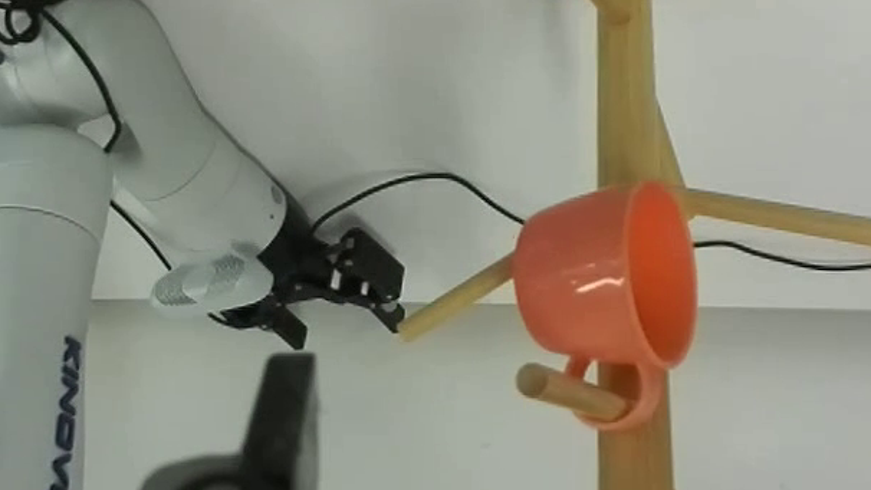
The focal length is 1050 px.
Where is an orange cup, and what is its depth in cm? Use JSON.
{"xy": [601, 247], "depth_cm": 29.8}
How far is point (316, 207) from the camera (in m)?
0.732
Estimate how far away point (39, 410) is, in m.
0.483
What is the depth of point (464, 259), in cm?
76.2
